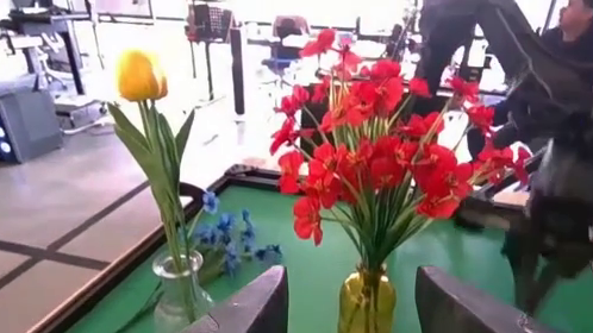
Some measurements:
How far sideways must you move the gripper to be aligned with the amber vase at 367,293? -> 4.4 centimeters to the right.
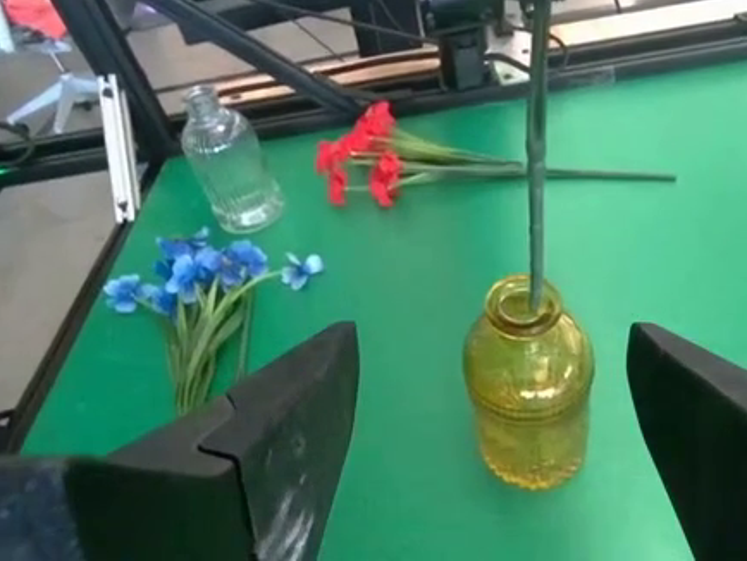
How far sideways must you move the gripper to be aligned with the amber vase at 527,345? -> 2.6 centimeters to the right.
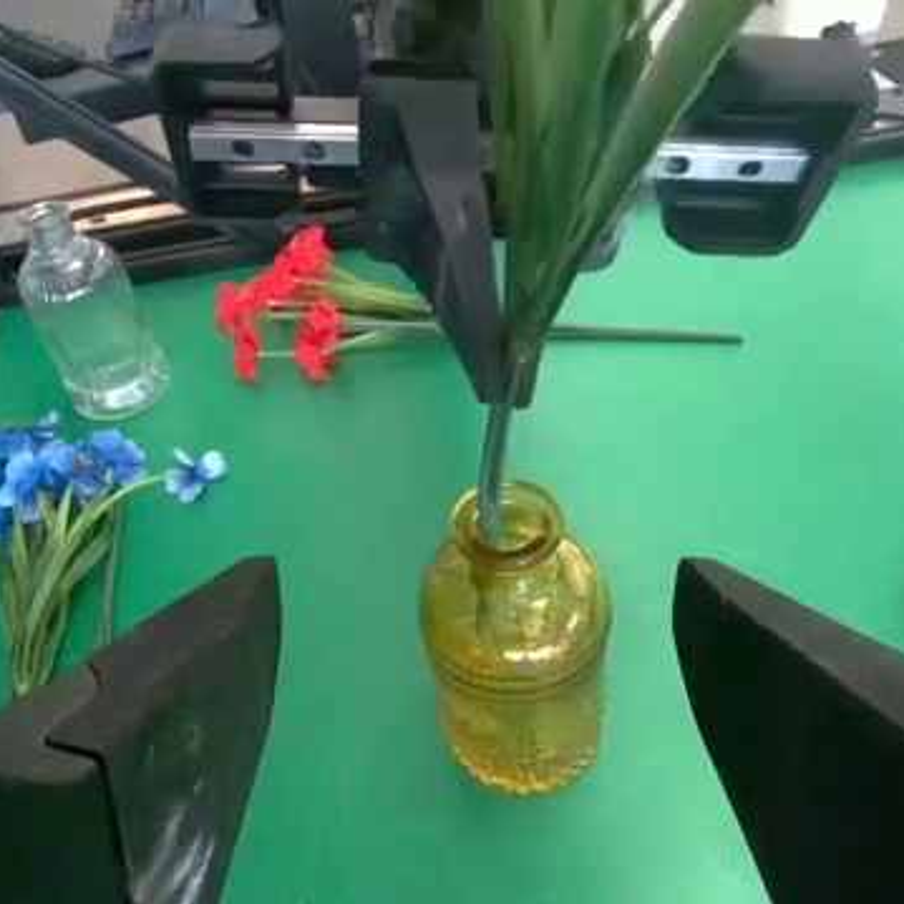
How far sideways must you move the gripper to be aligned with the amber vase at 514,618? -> 2.2 centimeters to the right.
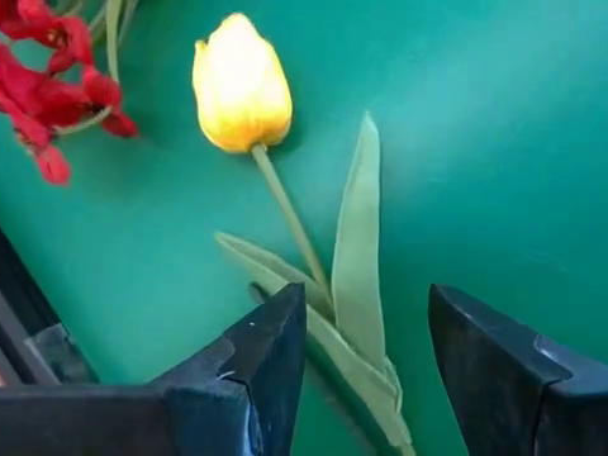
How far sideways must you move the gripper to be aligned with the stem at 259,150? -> 3.5 centimeters to the left.
